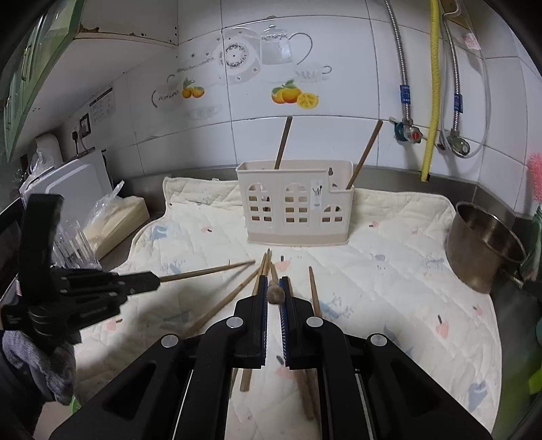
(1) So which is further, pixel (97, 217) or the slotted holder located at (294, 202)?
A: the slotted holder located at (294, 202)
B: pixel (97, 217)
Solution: B
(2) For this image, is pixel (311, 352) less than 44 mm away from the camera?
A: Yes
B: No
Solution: B
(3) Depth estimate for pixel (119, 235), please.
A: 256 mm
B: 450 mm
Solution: B
